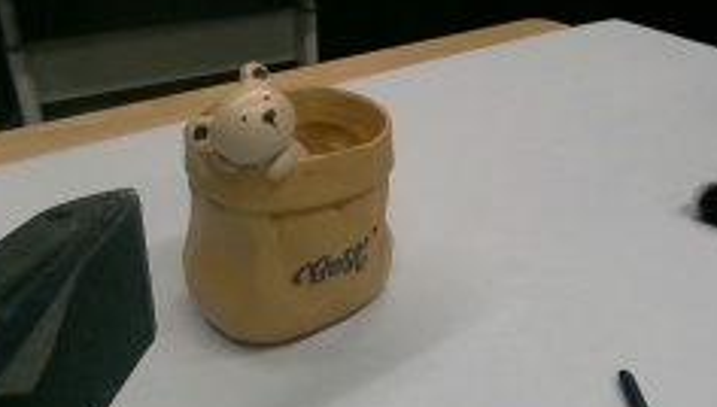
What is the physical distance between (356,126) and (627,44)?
1.422 ft

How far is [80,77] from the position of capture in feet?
5.41

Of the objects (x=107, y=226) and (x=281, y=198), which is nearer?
(x=107, y=226)

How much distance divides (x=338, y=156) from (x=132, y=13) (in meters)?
1.62

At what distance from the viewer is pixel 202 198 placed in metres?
0.24

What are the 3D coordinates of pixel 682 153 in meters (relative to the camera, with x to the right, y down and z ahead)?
(0.205, -0.032, 0.402)

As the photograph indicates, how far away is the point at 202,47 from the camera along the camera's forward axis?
1.79m

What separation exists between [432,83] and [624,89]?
0.493 feet

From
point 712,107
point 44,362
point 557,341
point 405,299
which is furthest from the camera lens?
point 712,107

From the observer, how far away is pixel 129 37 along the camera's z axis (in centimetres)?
167.8

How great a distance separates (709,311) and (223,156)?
21.1 cm

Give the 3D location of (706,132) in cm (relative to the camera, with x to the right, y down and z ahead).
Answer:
(23.8, -4.9, 43.3)

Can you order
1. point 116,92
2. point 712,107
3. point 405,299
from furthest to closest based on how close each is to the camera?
point 116,92, point 712,107, point 405,299

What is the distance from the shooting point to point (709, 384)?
0.24 meters

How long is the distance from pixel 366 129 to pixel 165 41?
1.59 m

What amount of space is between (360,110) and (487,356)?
111 mm

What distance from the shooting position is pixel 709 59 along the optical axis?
56.6 cm

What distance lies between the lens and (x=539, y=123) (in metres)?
0.44

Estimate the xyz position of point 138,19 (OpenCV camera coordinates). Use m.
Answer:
(-0.551, -0.464, 1.688)

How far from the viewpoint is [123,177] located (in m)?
0.37

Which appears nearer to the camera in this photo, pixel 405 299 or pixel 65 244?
pixel 65 244

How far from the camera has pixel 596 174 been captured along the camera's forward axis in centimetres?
37.9
